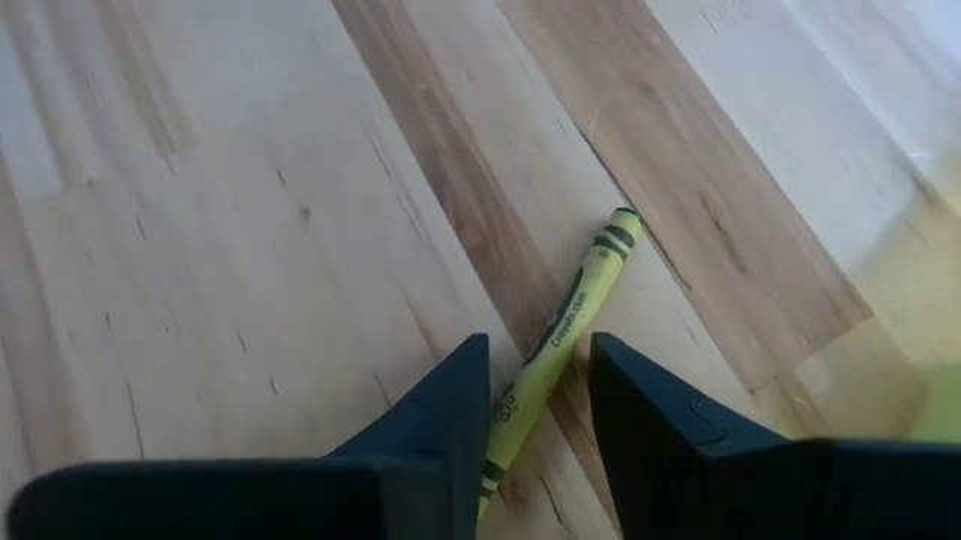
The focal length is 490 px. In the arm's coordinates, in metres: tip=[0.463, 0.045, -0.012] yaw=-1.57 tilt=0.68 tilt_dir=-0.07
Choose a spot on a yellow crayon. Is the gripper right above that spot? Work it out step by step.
Yellow crayon: at (559, 348)
Going straight down, the gripper lands at: (536, 353)
Error right in the picture ~ 0.002 m
Error up in the picture ~ -0.001 m
Picture right, in the arm's axes = (cos(yaw), sin(yaw)) = (cos(-1.57), sin(-1.57)) = (0.001, -1.000)
Picture up, in the arm's axes = (-sin(yaw), cos(yaw)) = (1.000, 0.001)
Move = error right * picture right + error up * picture up = 0.002 * (0.001, -1.000) + (-0.001) * (1.000, 0.001) = (-0.001, -0.002) m
Goal = tip + move = (0.463, 0.045) + (-0.001, -0.002) = (0.462, 0.043) m
Length of the move = sqrt((-0.001)**2 + (-0.002)**2) = 0.002 m
Lined up (within 0.02 m)? 0.002 < 0.02, so yes
